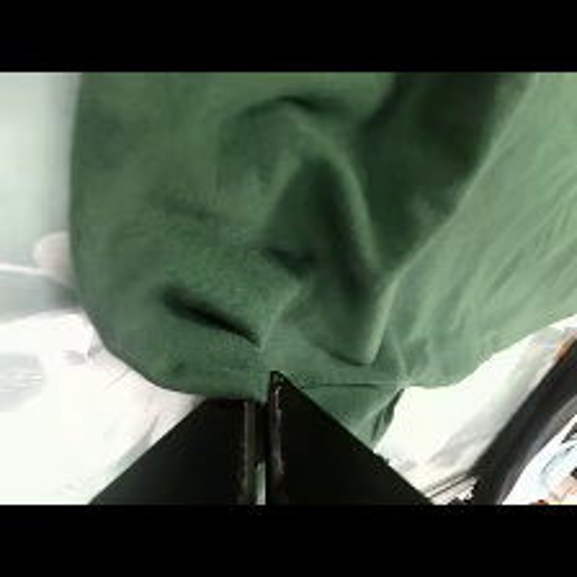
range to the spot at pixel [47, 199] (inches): 4.7
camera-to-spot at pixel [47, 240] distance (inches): 4.9
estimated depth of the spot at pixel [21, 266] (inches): 4.9
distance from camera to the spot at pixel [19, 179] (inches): 4.5
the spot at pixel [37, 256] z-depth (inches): 5.0
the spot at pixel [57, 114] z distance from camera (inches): 4.4
